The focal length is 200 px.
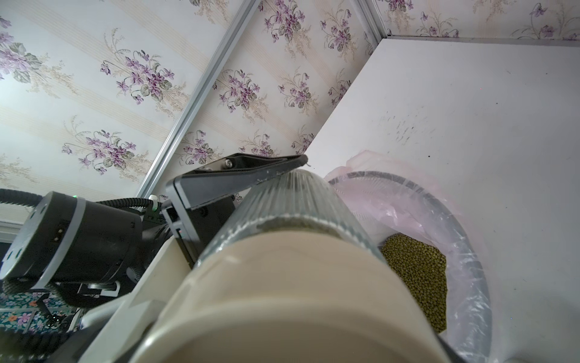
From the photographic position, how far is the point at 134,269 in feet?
0.55

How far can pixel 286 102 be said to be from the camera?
2.282 ft

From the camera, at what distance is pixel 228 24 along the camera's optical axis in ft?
1.69

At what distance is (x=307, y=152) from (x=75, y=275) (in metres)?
0.66

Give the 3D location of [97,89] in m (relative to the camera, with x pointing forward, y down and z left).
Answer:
(0.462, -0.192, 0.443)

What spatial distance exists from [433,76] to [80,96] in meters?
0.85

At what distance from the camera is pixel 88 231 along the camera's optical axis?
142mm

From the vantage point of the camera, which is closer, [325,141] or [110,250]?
[110,250]

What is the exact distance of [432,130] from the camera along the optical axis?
1.585ft

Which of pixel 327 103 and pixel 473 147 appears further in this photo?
pixel 327 103

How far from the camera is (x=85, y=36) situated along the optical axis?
1.361 feet

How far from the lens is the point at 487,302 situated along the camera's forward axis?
15.1 cm

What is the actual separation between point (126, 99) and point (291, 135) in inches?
19.18

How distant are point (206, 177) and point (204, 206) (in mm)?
25

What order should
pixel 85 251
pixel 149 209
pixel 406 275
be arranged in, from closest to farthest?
1. pixel 85 251
2. pixel 149 209
3. pixel 406 275

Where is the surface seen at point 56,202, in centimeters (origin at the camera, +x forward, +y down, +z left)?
(13.6, 1.4, 15.8)

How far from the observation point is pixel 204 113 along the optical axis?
1.939ft
